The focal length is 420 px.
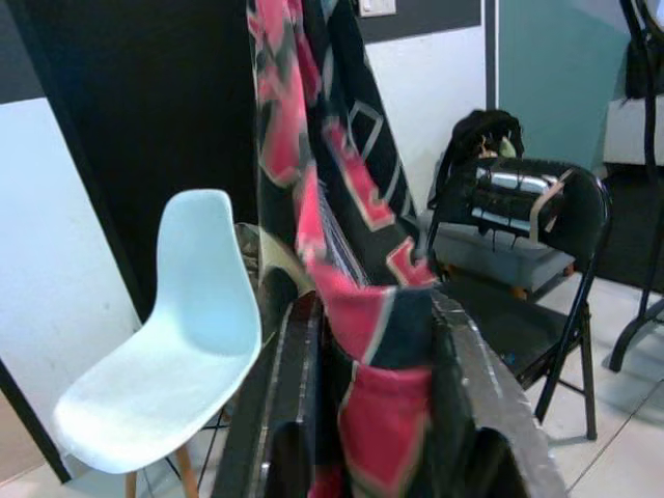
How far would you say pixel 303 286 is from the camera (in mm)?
111

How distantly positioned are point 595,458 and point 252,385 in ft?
4.106

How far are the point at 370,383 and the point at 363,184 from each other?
0.215 ft

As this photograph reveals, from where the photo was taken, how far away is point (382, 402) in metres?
0.080

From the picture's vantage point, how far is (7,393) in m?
1.016

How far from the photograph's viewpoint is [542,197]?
1.006 metres

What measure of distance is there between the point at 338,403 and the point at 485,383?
0.029 m

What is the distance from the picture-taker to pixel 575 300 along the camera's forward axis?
0.925 meters

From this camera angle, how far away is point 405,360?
0.078 metres

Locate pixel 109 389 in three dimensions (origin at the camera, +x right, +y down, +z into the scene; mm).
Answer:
(-490, 309, 906)

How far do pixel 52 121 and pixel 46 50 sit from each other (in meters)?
0.151

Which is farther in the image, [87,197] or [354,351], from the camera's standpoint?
[87,197]

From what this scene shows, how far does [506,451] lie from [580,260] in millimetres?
1050

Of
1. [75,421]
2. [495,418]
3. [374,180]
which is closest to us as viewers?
[495,418]

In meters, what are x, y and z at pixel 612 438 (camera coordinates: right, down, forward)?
(0.713, 0.492, 1.072)

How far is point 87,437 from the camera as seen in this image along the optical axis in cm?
80.7

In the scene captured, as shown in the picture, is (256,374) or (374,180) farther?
(374,180)

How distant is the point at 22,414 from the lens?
104.0 cm

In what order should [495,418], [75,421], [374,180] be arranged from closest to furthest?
[495,418], [374,180], [75,421]

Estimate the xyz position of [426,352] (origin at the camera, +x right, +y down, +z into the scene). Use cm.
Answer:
(1.7, 2.0, 7.9)

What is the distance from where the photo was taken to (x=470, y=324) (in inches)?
3.27

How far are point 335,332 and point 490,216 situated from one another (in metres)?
1.129

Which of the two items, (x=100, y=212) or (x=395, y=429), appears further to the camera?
(x=100, y=212)
